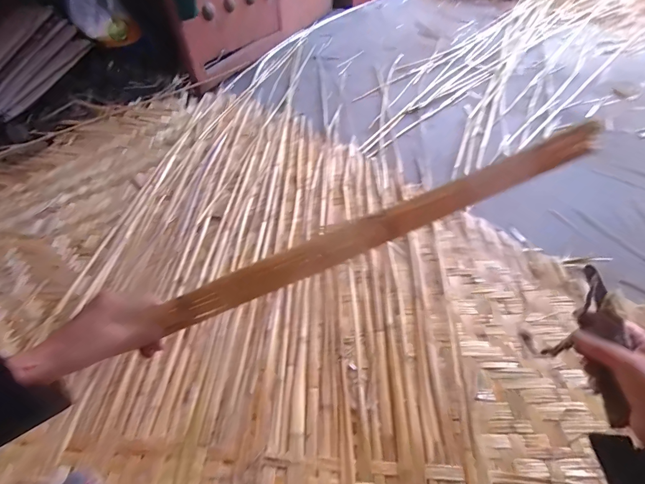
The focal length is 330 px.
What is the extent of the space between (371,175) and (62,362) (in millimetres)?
884

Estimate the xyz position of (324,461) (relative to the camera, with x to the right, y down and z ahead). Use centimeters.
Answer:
(0.3, 37.5, 57.7)

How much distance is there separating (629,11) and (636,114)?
3.681 ft

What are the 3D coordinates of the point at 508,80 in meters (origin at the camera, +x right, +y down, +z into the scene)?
(0.769, -0.672, 1.393)

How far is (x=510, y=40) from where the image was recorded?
1.61 m

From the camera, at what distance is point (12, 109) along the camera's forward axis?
1096 mm

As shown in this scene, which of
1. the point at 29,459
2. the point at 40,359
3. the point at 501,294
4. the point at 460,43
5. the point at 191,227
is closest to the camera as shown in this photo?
the point at 40,359

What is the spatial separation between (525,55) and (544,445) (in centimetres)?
162.3

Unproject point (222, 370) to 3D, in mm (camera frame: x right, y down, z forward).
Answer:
(-202, 258, 667)

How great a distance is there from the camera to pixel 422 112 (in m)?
1.27

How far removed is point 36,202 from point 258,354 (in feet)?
2.85

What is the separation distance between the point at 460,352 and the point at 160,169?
999mm

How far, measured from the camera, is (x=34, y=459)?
22.33 inches

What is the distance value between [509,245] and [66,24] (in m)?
1.59

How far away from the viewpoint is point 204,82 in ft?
4.41

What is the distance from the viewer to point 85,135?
117.1cm

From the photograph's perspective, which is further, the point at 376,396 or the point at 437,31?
the point at 437,31

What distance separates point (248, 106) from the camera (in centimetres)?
128.8

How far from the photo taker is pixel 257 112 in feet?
4.14

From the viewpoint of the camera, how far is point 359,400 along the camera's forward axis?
62.8cm

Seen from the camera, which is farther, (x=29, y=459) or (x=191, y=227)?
(x=191, y=227)

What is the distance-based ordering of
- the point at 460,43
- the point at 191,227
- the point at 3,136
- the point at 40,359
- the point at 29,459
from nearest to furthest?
1. the point at 40,359
2. the point at 29,459
3. the point at 191,227
4. the point at 3,136
5. the point at 460,43

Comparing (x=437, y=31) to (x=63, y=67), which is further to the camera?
(x=437, y=31)
